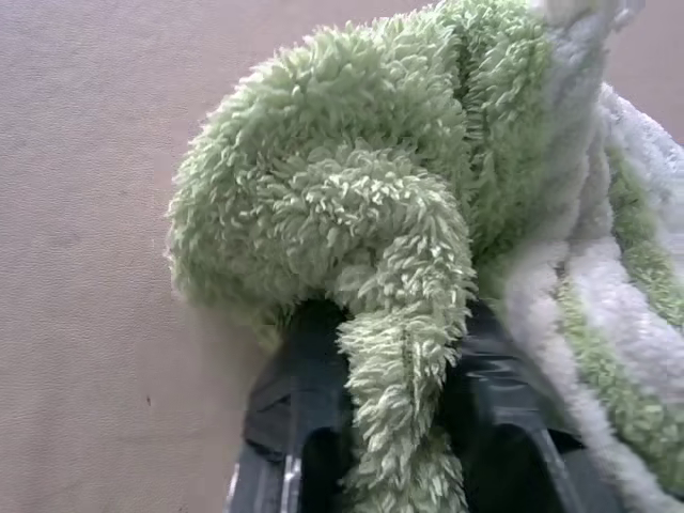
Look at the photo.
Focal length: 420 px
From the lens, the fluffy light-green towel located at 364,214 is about 67 millimeters away.
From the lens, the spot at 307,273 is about 71 millimeters away.
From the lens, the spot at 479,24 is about 78 millimeters away.
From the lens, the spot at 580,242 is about 83 millimeters away.
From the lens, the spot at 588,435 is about 64 millimeters away.
